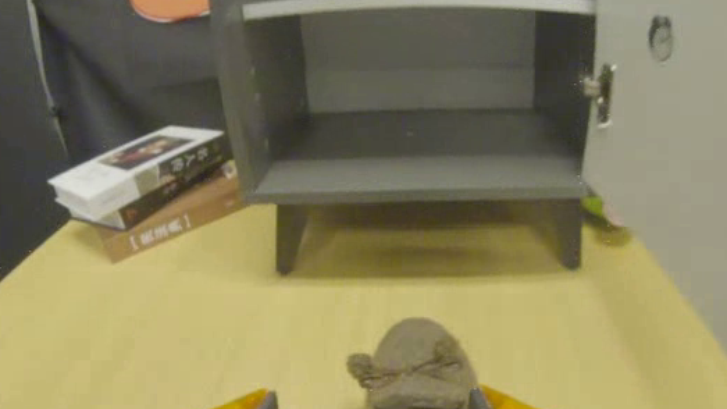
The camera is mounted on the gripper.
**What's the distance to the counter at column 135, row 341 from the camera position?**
421 millimetres

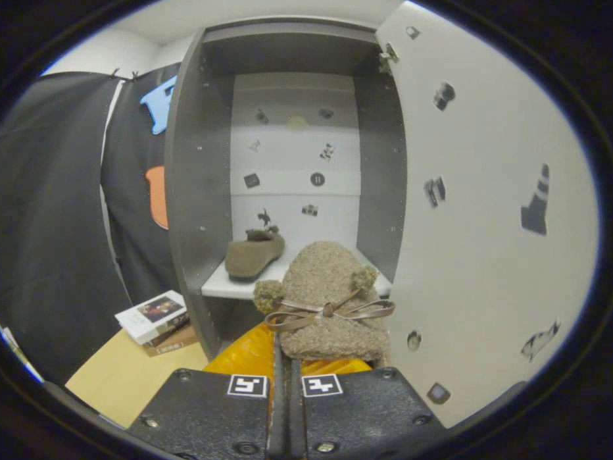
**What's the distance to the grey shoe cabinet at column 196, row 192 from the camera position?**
341 millimetres

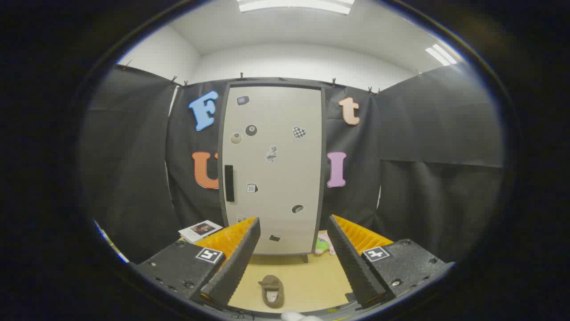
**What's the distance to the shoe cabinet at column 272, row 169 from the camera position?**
511 millimetres

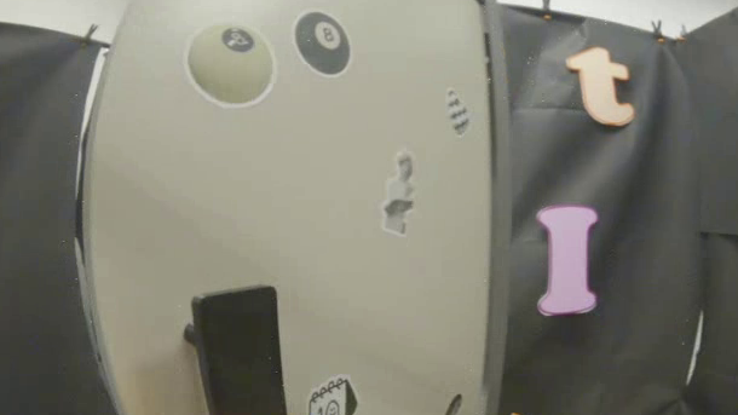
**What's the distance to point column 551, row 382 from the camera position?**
913 millimetres

